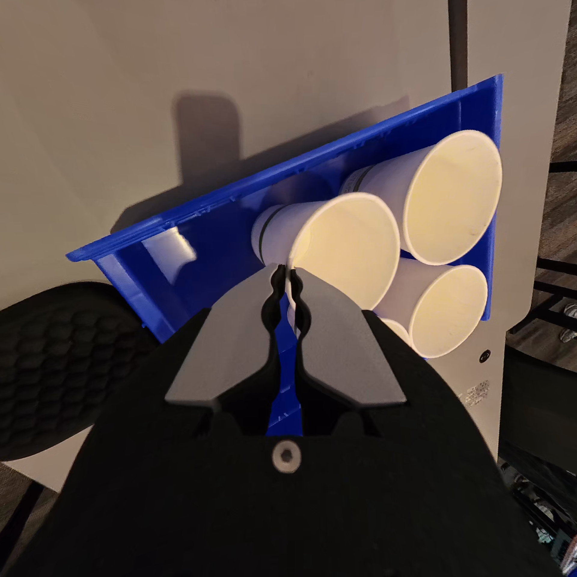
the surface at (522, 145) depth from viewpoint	32.3 cm.
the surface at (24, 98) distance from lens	15.9 cm.
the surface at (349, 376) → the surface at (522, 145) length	44.6 cm.
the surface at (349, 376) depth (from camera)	6.9 cm.
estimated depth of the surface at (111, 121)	17.7 cm.
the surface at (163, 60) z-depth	17.6 cm.
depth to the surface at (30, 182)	17.4 cm.
